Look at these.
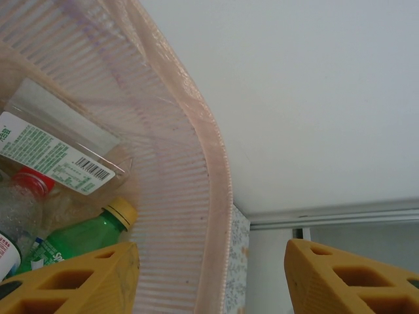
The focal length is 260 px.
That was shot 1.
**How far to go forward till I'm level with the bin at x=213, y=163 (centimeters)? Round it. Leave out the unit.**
14

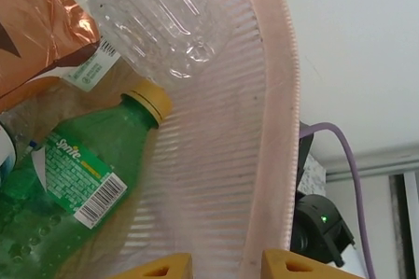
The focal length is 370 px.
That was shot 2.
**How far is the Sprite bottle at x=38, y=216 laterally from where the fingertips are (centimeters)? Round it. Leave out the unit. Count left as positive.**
+10

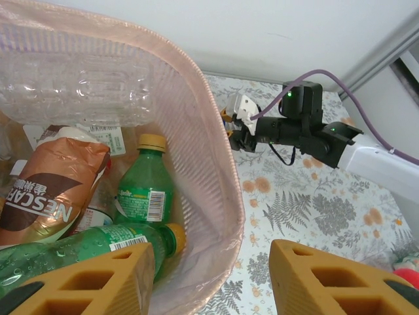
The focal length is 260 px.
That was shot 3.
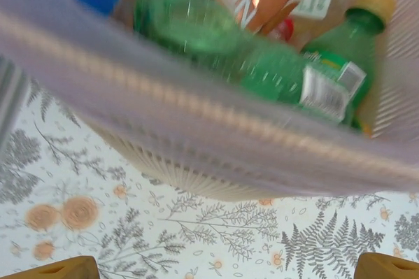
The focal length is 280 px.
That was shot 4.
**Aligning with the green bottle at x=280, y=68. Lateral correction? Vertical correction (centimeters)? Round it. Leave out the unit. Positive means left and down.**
(-2, -6)

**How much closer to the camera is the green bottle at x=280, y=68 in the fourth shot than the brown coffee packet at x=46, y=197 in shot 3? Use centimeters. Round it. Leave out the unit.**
8

